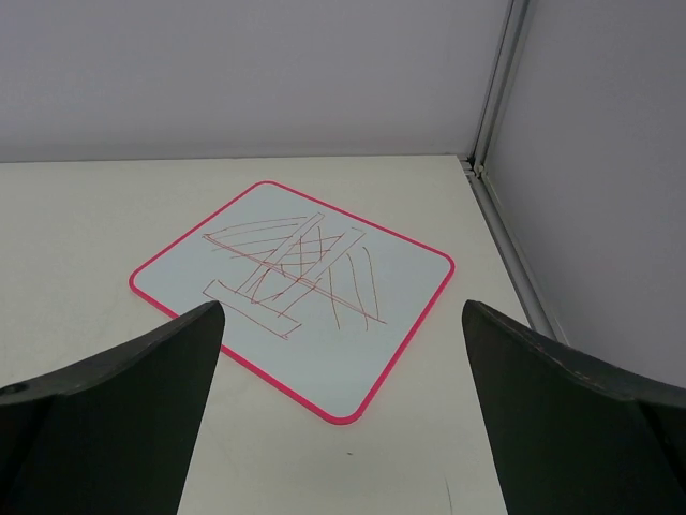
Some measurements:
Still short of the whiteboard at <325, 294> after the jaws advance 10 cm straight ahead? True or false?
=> True
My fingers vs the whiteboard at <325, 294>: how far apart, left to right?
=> Left 0.022 m
